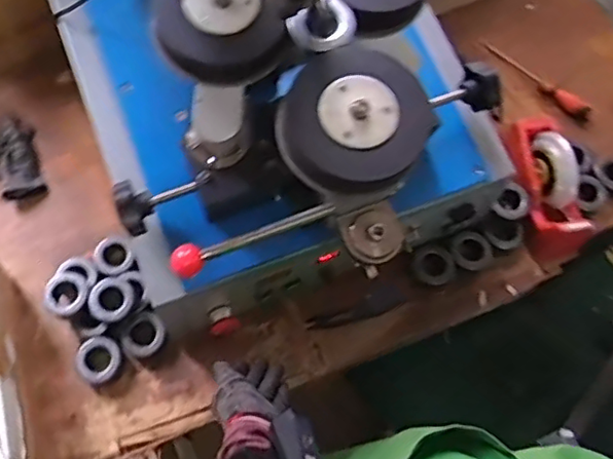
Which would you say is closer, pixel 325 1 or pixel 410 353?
pixel 325 1

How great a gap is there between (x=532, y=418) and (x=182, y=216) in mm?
1114

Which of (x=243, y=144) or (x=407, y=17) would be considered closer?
(x=407, y=17)

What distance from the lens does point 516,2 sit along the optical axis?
1.152 metres

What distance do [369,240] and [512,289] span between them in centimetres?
40.6

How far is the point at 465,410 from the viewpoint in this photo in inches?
59.23

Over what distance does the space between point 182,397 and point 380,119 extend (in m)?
0.509

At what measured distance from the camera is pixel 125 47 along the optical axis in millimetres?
779

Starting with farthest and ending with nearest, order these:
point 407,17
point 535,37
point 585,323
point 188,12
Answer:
point 585,323 → point 535,37 → point 407,17 → point 188,12

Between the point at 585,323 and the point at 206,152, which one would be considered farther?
the point at 585,323

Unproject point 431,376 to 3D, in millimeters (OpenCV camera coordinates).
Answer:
(294, 347, 1519)

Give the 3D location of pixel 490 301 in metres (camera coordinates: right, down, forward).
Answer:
(0.271, 0.105, 0.948)

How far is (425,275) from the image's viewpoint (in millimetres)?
919

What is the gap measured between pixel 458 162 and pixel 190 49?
391mm

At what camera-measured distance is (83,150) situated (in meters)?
0.952

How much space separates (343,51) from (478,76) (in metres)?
0.261

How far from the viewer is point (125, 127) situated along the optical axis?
0.772 m

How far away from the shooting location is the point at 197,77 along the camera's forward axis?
0.589m

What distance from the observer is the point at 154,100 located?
76.4 cm

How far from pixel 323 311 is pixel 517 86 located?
1.779 ft

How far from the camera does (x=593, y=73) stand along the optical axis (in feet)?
3.826

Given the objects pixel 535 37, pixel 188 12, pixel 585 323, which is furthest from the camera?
pixel 585 323

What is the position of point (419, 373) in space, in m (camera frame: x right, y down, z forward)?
(0.263, 0.338, 1.509)
